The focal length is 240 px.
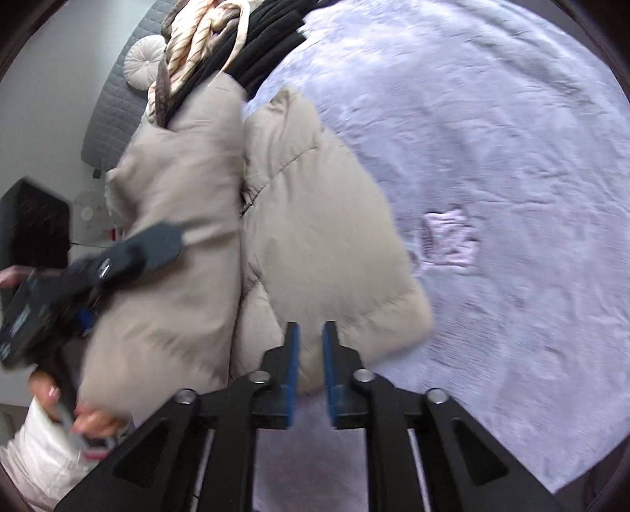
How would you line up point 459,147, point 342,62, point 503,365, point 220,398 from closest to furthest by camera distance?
1. point 220,398
2. point 503,365
3. point 459,147
4. point 342,62

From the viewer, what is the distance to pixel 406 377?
166mm

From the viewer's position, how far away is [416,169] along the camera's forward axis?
18.3 centimetres

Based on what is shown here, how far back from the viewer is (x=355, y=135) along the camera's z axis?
231 mm

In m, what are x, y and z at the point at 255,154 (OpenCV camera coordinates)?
(-0.058, -0.123, 0.237)

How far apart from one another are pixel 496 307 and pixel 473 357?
4.1 cm

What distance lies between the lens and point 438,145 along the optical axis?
0.549 ft

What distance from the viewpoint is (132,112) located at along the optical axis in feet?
3.420

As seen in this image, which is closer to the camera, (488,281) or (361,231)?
(488,281)

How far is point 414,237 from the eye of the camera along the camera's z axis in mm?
186

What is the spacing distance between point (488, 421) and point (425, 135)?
24.5 cm

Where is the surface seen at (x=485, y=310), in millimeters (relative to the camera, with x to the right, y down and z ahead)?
(129, 31, 140)

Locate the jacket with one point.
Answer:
(315, 243)

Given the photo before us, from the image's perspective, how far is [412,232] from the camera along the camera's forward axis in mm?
186

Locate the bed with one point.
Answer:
[511, 157]

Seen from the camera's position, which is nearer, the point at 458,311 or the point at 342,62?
the point at 458,311

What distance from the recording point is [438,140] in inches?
6.57

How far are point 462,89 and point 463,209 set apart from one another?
12.7 cm

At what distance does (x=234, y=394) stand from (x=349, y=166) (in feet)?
0.653
